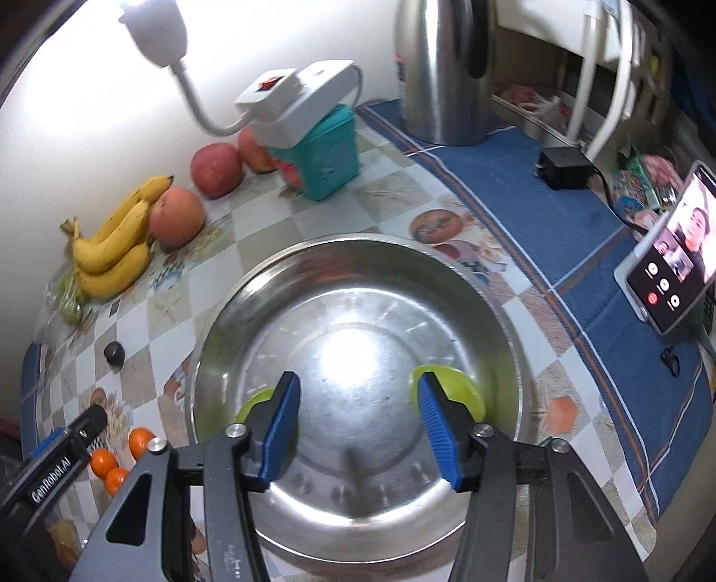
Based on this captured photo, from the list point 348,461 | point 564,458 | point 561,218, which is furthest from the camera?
point 561,218

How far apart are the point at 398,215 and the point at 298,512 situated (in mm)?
265

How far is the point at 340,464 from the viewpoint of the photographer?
0.554 feet

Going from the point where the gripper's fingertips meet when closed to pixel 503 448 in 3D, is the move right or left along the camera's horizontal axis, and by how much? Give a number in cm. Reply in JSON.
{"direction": "right", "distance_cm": 4.1}

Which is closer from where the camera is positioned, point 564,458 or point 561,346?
point 564,458

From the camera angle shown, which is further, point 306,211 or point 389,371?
point 306,211

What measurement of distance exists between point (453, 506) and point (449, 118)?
1.274 ft

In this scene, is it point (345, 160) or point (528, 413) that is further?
point (345, 160)

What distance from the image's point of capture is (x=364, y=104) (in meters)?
0.38

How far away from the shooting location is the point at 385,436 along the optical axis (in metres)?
0.17

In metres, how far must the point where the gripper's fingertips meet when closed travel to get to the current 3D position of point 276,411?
0.05

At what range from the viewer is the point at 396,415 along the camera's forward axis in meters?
0.18

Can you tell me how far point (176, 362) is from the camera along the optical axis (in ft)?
0.72

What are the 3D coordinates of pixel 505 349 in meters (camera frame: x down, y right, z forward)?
(0.027, 0.095, 0.156)

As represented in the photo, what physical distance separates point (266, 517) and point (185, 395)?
10.6 cm

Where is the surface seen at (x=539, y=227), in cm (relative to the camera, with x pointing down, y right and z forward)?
(-8.2, 18.5, 22.4)

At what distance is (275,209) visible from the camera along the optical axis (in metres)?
0.28

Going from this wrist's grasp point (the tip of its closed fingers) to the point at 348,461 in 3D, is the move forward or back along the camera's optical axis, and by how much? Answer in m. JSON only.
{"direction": "forward", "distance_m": 0.040}

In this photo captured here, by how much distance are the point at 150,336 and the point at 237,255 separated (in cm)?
13.5

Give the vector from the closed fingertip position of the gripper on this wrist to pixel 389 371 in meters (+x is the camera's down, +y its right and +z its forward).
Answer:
(0.009, 0.022, 0.063)

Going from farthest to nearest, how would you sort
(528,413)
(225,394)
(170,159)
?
(170,159)
(225,394)
(528,413)

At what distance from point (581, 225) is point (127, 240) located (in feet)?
1.77

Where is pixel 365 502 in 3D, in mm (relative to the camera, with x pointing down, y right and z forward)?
(133, 6, 154)

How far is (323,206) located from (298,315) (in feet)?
0.41

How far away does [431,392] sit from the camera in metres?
0.10

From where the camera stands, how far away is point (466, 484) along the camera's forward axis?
2.35 inches

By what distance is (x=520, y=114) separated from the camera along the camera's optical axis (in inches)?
12.88
